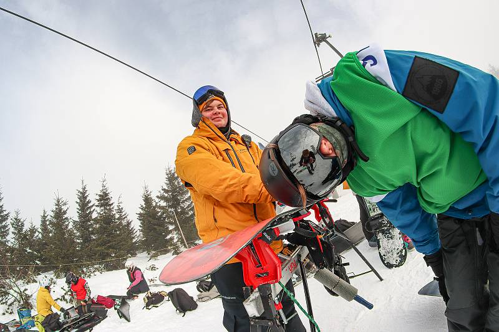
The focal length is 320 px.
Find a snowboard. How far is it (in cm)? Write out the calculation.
Pixel: (215, 252)
Edges: (160, 281), (300, 207)
Size in pixels = √((300 − 160)² + (281 − 207)²) = 158 px
Real size ≈ 64.8 cm
Distance from the camera = focal length × real size ÷ size in pixels = 320 × 64.8 ÷ 158 = 131.2 cm
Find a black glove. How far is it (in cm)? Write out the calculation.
Pixel: (438, 271)
Edges: (432, 253), (446, 303)
Size in pixels = √((446 − 432)² + (303 − 253)²) = 52 px
Real size ≈ 23.2 cm
Distance from the camera = focal length × real size ÷ size in pixels = 320 × 23.2 ÷ 52 = 142.8 cm
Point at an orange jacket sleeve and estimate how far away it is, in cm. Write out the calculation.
Pixel: (216, 174)
Edges: (176, 152), (272, 200)
Size in pixels = √((272 − 176)² + (200 − 152)²) = 107 px
Real size ≈ 46.6 cm
Distance from the camera = focal length × real size ÷ size in pixels = 320 × 46.6 ÷ 107 = 139.4 cm
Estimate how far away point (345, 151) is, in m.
0.98
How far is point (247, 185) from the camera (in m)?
1.31
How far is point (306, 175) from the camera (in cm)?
99.6
